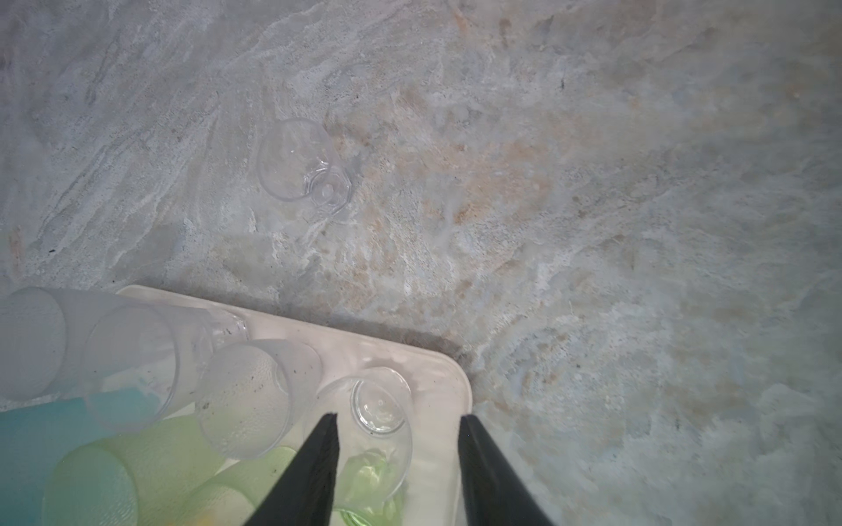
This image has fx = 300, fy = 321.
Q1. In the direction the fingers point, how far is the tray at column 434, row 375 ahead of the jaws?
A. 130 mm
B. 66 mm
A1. A. 130 mm

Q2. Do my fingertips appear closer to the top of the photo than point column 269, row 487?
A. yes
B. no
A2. A. yes

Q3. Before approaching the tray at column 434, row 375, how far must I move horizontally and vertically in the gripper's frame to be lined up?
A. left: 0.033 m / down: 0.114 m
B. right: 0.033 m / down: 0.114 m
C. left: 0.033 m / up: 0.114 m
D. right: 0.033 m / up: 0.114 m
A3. B. right: 0.033 m / down: 0.114 m

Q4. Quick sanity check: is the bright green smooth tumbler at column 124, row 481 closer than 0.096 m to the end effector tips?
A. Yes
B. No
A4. B. No

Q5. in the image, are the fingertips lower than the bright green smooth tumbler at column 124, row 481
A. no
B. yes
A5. A. no

